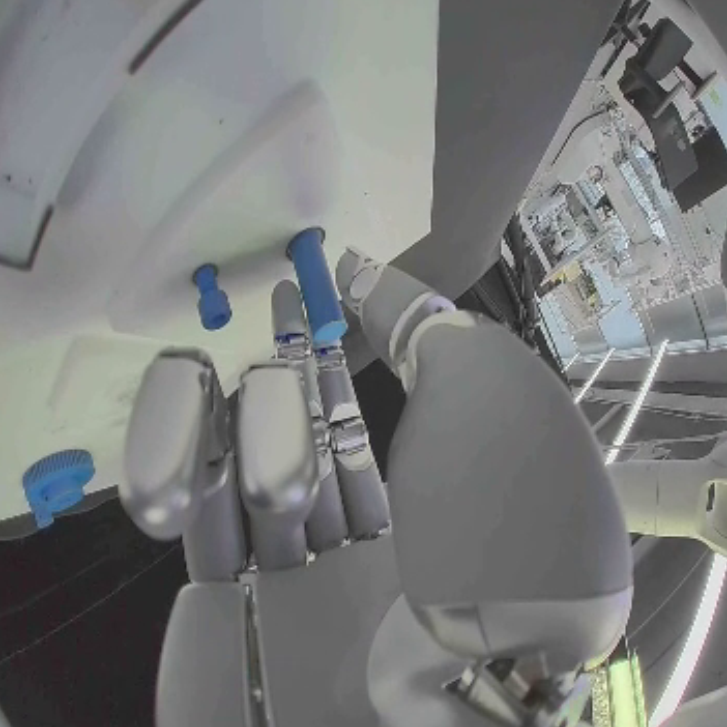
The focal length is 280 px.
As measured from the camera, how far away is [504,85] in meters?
0.115

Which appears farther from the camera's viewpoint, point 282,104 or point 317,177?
point 317,177

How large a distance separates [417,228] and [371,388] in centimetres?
45.1

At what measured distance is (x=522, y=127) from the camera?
0.160m

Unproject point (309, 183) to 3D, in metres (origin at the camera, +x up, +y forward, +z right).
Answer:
(0.061, 0.110, -0.024)

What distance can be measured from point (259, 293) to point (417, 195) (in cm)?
11.1

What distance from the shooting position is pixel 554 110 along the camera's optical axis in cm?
15.6

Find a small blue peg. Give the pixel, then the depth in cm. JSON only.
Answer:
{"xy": [317, 286], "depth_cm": 12.6}

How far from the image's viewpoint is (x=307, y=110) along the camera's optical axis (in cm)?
8.1

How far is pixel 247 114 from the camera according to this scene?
70 millimetres

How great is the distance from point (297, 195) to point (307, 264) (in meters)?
0.026

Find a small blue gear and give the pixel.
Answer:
(52, 483)

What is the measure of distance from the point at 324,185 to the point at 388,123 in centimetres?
3.6

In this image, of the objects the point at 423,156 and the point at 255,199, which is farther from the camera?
the point at 423,156

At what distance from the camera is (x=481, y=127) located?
0.463 ft

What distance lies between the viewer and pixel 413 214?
19.0cm

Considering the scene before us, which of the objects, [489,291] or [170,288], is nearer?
[170,288]

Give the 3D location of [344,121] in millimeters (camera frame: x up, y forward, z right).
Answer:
(75, 93, -9)

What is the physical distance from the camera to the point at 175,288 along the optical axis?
0.350 feet
